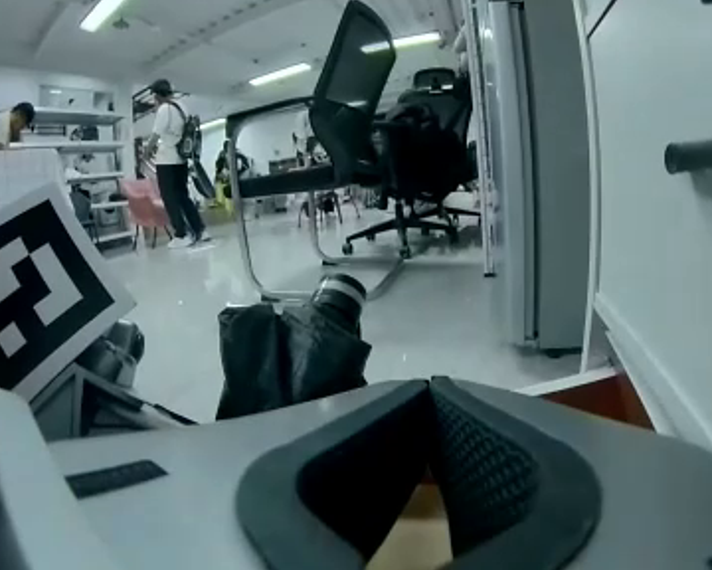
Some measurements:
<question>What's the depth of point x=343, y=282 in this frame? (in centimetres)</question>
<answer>Around 23 centimetres</answer>
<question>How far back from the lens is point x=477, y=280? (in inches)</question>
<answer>Around 39 inches</answer>
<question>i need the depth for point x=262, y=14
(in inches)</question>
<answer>Around 111 inches</answer>
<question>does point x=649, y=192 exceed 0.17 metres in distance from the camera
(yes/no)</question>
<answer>No</answer>
